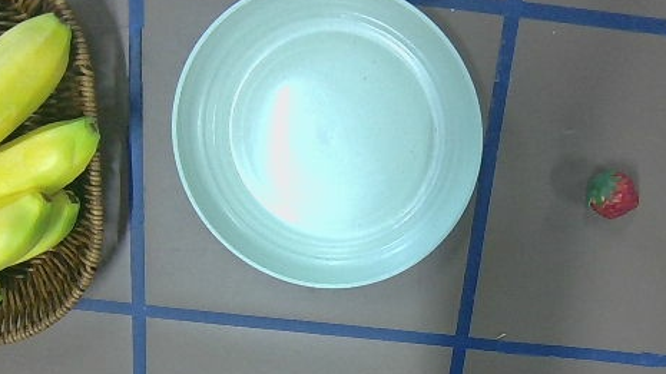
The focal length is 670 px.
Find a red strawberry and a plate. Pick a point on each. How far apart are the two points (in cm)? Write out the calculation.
Red strawberry: at (612, 192), depth ≈ 43.7 cm
Plate: at (328, 131), depth ≈ 44.2 cm
Gap across the image ≈ 19.0 cm
Depth gap = 44.2 - 43.7 = 0.5 cm
Distance = √(gap across the image² + depth gap²) = √(19.0² + 0.5²) = 19.0 cm
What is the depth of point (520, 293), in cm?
48.8
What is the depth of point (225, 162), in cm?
44.2
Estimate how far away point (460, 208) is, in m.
0.441
